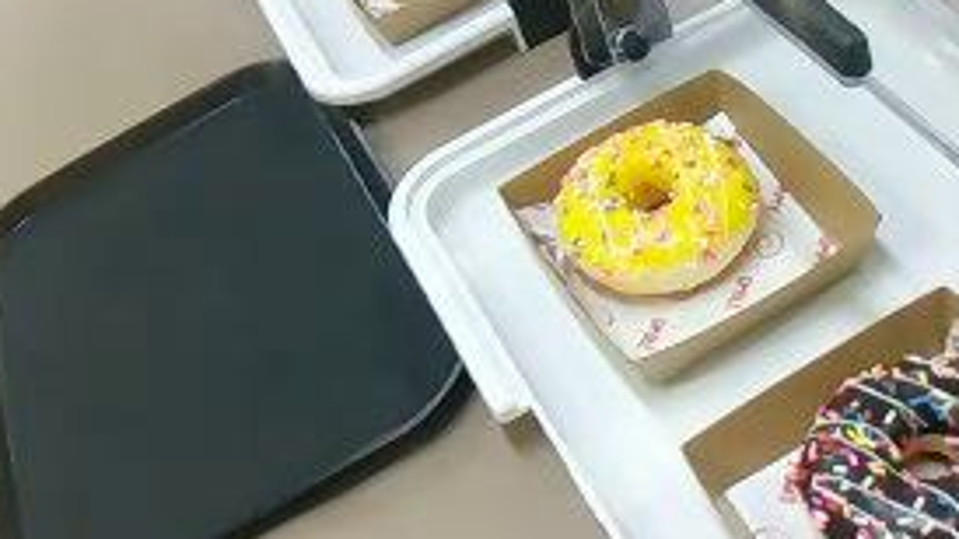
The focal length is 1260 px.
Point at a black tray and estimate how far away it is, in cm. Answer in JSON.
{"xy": [201, 330], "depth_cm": 65.3}
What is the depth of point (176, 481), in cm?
58.3
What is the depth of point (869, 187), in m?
0.58
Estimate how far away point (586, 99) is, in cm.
65.5
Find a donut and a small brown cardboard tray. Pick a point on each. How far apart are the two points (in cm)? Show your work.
Donut: pixel (659, 201), depth ≈ 58.6 cm
Small brown cardboard tray: pixel (673, 341), depth ≈ 54.5 cm
Gap across the image ≈ 6.1 cm
Depth gap = 58.6 − 54.5 = 4.1 cm
Distance = √(gap across the image² + depth gap²) = √(6.1² + 4.1²) = 7.3 cm
